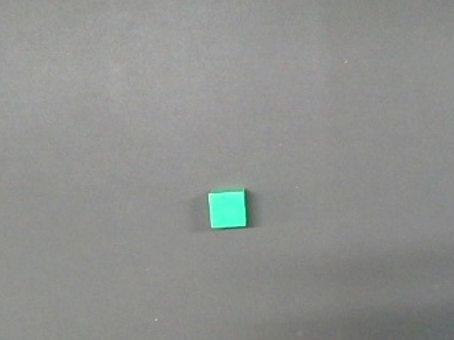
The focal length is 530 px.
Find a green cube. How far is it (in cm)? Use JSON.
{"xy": [227, 204], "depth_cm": 53.1}
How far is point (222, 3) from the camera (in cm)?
52.6
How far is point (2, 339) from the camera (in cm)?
59.8
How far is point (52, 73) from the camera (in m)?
0.541
